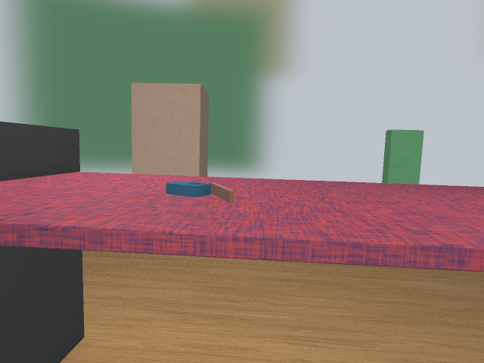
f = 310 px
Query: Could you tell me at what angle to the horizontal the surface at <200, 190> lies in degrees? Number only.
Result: 90
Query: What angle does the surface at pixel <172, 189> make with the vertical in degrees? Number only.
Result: 0
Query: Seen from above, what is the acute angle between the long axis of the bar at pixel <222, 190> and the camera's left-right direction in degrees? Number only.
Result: 69
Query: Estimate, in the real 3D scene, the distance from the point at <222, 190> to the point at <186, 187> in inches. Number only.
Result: 3.1
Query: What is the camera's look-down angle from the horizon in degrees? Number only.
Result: 6
